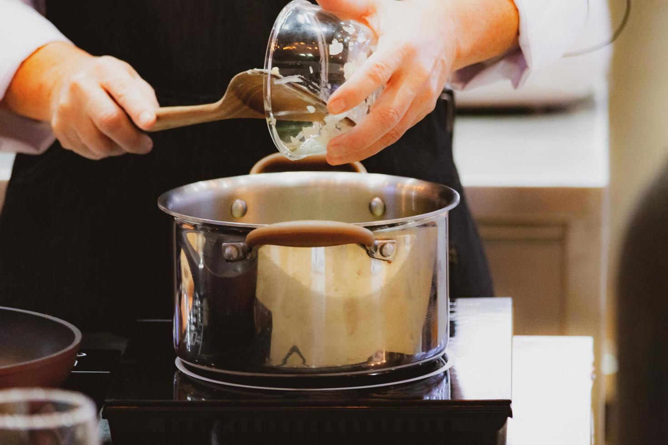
- Depth to the saucepan handle at x=310, y=234, please.
(A) 0.96 meters (B) 1.94 meters (C) 0.47 meters (D) 0.23 meters
- A
- Okay, the wooden spoon versus the stainless steel saucepan: which one's closer to the camera?
(A) the stainless steel saucepan (B) the wooden spoon
- A
- How far are the saucepan handle at x=310, y=234 and the wooden spoon at x=249, y=103 from each other?
(A) 0.43 meters (B) 1.55 meters (C) 0.23 meters (D) 0.82 meters
- C
- Is the point at x=204, y=349 nearer the camera than the point at x=562, y=27 is?
(A) Yes (B) No
- A
- Give an estimate of the distance between the point at x=256, y=41 and the stainless steel saucepan at x=311, y=271.
(A) 0.51 meters (B) 0.24 meters (C) 1.10 meters
- A
- Distance from the point at x=204, y=349 to the point at x=360, y=377?
(A) 0.22 meters (B) 0.14 meters
- B
- Tell me how far into the scene the point at x=256, y=41 sits, measured from the camera.
(A) 0.76 meters (B) 1.42 meters
- B
- What's the depth to the point at x=360, y=377?
(A) 1.62 meters (B) 1.02 meters
- B
